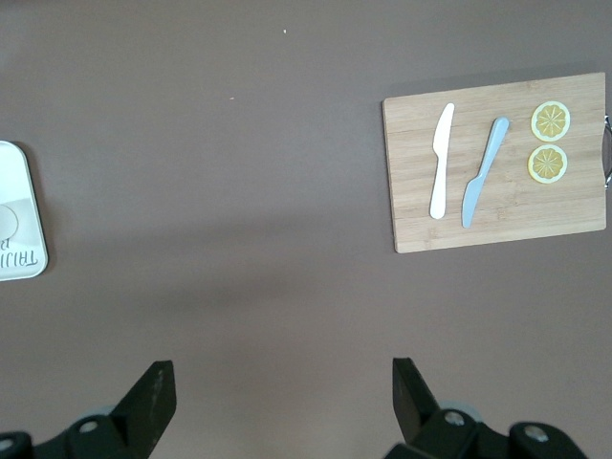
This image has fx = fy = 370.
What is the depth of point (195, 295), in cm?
61.0
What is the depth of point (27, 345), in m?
0.627
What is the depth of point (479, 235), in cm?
57.9
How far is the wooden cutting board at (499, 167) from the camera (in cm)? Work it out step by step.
Actual size: about 24.0 cm
Edge pixels: (490, 85), (508, 241)
Apparent size = sqrt((508 - 490)^2 + (241 - 85)^2) = 157 px
Distance from the camera = focal length * actual size / apparent size = 370 * 24.0 / 157 = 56.6 cm
